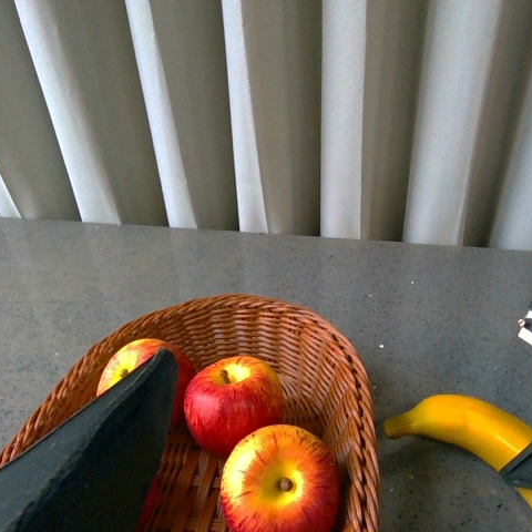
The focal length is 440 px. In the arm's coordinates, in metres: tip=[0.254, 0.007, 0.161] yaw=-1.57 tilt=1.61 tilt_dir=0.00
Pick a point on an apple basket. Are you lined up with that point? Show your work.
Apple basket: at (316, 362)
Where the gripper would land if lowered straight down: below the image
Error right in the image: about 0.000 m
Error up in the image: about 0.228 m
Image right, in the arm's axes = (cos(yaw), sin(yaw)) = (cos(-1.57), sin(-1.57)) = (0.001, -1.000)
Image up, in the arm's axes = (-sin(yaw), cos(yaw)) = (1.000, 0.001)
Move = error right * image right + error up * image up = 0.000 * (0.001, -1.000) + 0.228 * (1.000, 0.001) = (0.228, 0.000) m
Target = tip + move = (0.254, 0.007) + (0.228, 0.000) = (0.482, 0.007) m
Length of the move = sqrt(0.228^2 + 0.000^2) = 0.228 m
Lined up (within 0.02 m)? 0.228 >= 0.02, so no
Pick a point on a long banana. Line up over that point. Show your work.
Long banana: at (466, 421)
Where the gripper would land if lowered straight down: below the image
Error right in the image: about 0.120 m
Error up in the image: about 0.176 m
Image right, in the arm's axes = (cos(yaw), sin(yaw)) = (cos(-1.57), sin(-1.57)) = (0.001, -1.000)
Image up, in the arm's axes = (-sin(yaw), cos(yaw)) = (1.000, 0.001)
Move = error right * image right + error up * image up = 0.120 * (0.001, -1.000) + 0.176 * (1.000, 0.001) = (0.176, -0.120) m
Target = tip + move = (0.254, 0.007) + (0.176, -0.120) = (0.430, -0.113) m
Length of the move = sqrt(0.176^2 + (-0.120)^2) = 0.213 m
Lined up already (within 0.02 m)? 0.213 >= 0.02, so no
